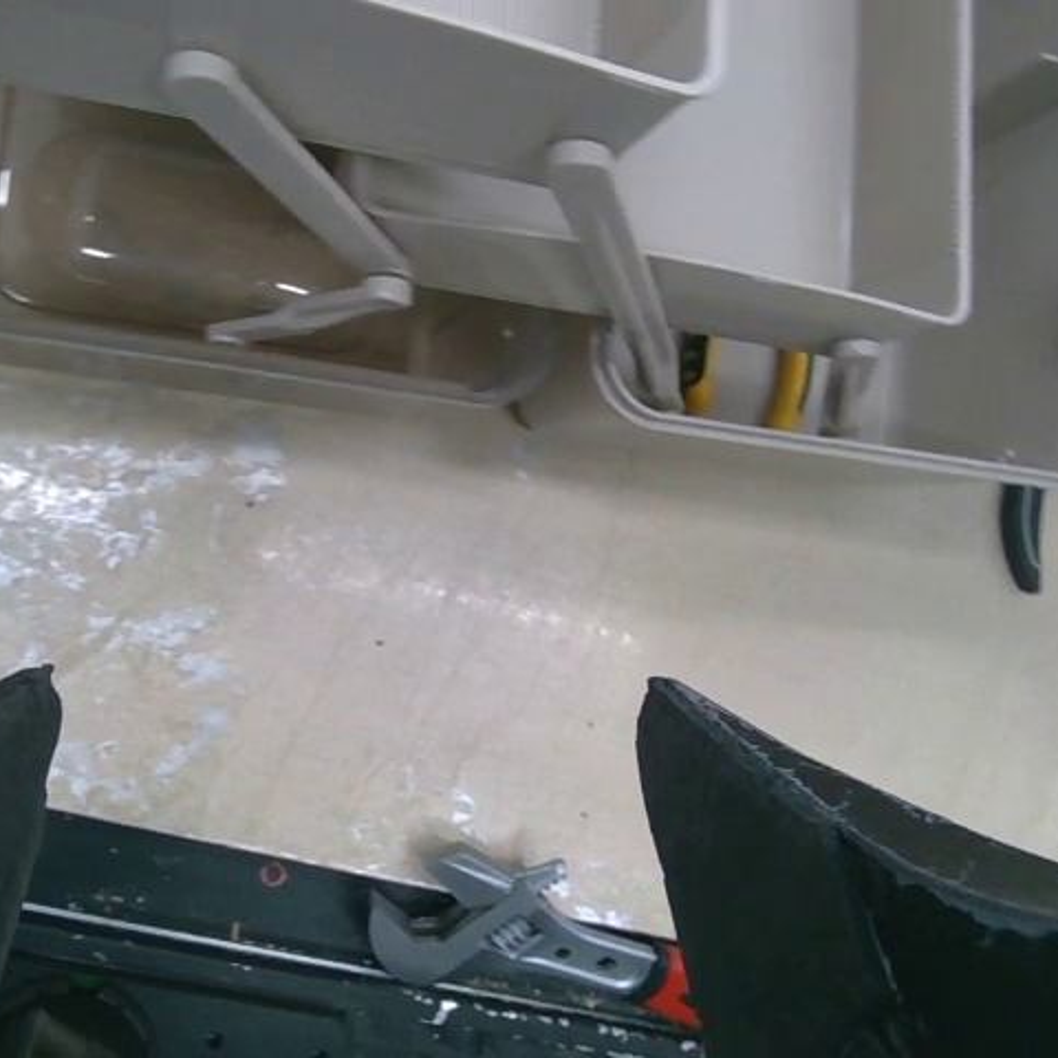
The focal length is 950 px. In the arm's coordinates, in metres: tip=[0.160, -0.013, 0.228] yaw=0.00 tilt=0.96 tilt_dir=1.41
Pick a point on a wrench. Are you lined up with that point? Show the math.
Wrench: pixel (510, 926)
Where the gripper would land if lowered vertically: (241, 656)
Offset right in the picture ≈ 0.106 m
Offset up in the picture ≈ -0.105 m
Picture right, in the arm's axes = (cos(yaw), sin(yaw)) = (cos(0.00), sin(0.00)) = (1.000, 0.000)
Picture up, in the arm's axes = (-sin(yaw), cos(yaw)) = (0.000, 1.000)
Move = offset right * picture right + offset up * picture up = 0.106 * (1.000, 0.000) + (-0.105) * (0.000, 1.000) = (0.106, -0.105) m
Target = tip + move = (0.160, -0.013) + (0.106, -0.105) = (0.266, -0.118) m
Length of the move = sqrt(0.106^2 + (-0.105)^2) = 0.149 m
Lined up (within 0.02 m)? 0.149 >= 0.02, so no
